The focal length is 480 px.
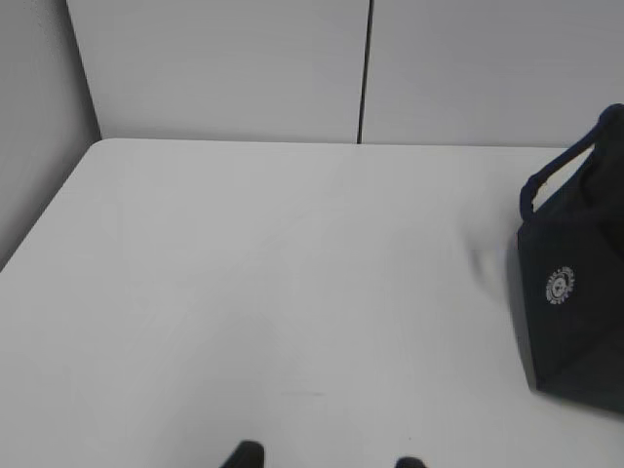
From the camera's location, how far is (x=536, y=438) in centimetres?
34.2

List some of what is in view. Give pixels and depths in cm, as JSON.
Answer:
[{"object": "round white logo", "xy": [561, 287], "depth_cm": 36.9}]

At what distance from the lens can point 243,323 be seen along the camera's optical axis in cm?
40.8

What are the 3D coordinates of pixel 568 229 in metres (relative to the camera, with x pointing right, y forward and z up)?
(0.196, 0.369, -0.009)

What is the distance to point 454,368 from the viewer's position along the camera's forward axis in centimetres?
38.0

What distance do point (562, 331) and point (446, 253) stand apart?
0.14m

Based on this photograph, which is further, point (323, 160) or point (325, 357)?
point (323, 160)

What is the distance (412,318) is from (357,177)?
0.20 metres

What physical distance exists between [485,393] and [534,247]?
5.13 inches

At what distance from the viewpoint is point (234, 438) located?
34.0cm

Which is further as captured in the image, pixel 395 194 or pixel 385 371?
pixel 395 194

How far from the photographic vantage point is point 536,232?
40.8 centimetres

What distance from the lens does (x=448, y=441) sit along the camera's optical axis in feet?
1.11

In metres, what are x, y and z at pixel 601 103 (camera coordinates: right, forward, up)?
(0.374, 0.627, 0.148)

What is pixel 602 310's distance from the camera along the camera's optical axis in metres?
0.32

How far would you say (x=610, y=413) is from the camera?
1.183 feet

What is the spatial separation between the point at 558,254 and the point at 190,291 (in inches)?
12.17
